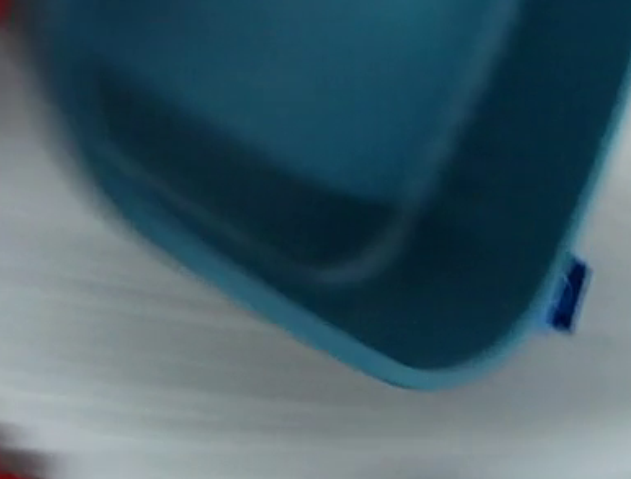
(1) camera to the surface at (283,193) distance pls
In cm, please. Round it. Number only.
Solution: 21
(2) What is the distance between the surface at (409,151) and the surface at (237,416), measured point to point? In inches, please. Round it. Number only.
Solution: 4
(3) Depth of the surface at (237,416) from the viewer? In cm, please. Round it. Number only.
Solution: 22
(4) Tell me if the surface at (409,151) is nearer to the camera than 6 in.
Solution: nope
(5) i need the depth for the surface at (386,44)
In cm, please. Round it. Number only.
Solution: 23
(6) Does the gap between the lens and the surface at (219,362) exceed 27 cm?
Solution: nope
